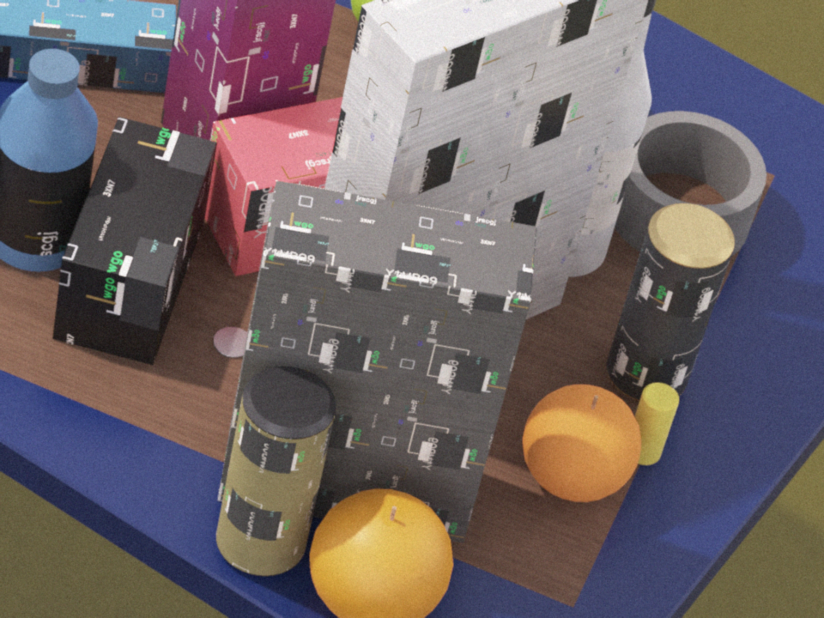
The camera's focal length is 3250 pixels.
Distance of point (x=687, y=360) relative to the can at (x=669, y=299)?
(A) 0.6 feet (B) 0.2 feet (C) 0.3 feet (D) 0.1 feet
(B) 0.2 feet
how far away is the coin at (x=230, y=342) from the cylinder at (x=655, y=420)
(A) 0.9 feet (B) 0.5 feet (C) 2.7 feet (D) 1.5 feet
(A) 0.9 feet
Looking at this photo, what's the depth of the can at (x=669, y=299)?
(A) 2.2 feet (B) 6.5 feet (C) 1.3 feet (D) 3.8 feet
(B) 6.5 feet
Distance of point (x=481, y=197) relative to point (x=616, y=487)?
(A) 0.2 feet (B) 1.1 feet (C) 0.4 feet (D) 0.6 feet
(D) 0.6 feet
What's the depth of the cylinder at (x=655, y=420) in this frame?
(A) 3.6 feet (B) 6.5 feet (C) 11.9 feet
(B) 6.5 feet
